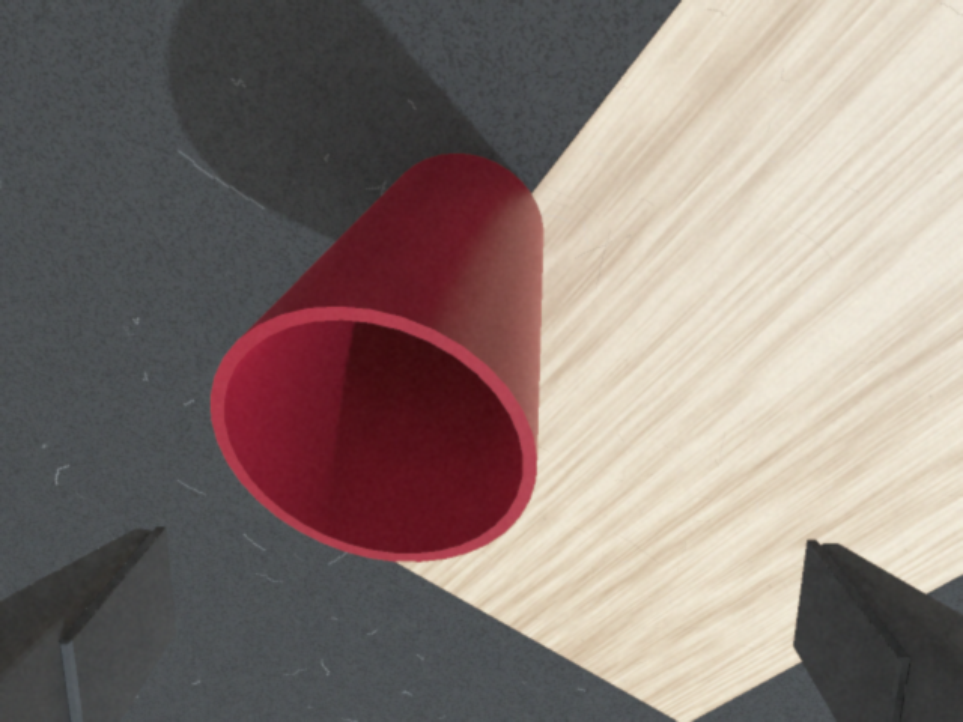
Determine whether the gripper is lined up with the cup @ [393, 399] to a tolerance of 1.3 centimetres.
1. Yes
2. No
2.
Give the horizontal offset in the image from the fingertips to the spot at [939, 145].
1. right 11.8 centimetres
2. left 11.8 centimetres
1.
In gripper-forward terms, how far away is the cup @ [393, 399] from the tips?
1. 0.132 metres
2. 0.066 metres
1.
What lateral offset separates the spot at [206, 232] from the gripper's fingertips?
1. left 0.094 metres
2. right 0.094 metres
1.
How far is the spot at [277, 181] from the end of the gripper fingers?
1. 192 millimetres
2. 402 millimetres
1.
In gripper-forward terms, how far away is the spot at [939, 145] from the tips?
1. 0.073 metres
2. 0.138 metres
2.
